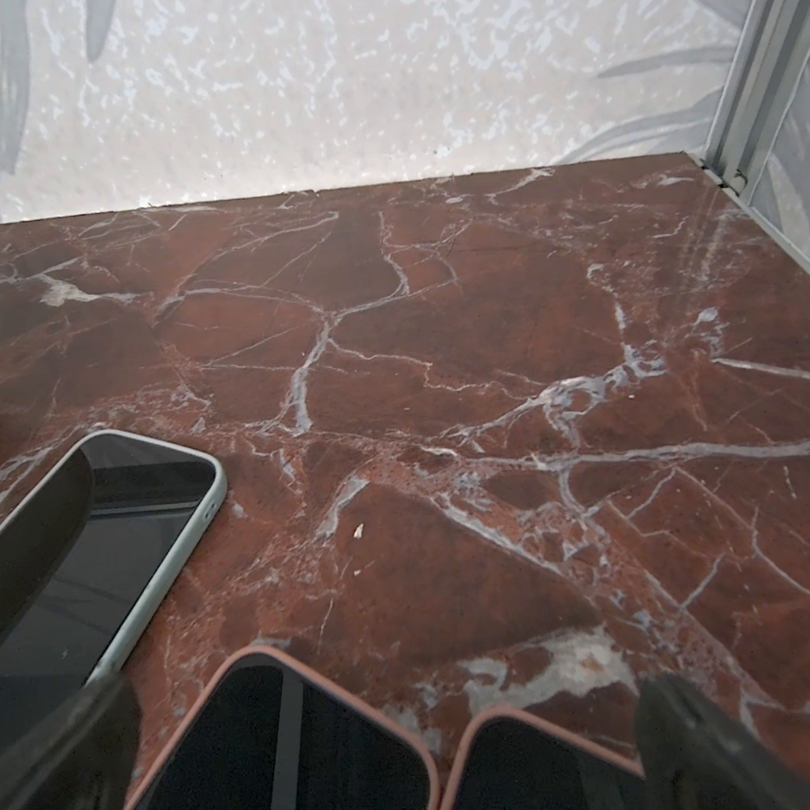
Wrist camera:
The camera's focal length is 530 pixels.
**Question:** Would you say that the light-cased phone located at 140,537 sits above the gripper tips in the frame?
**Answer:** Yes

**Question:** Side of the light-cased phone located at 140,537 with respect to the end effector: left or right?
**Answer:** Left

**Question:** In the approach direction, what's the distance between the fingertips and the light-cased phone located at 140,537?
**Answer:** Roughly 0.096 m

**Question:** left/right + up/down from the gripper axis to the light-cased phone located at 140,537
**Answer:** Left: 0.096 m; down: 0.050 m

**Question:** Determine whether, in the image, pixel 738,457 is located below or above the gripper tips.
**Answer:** Above

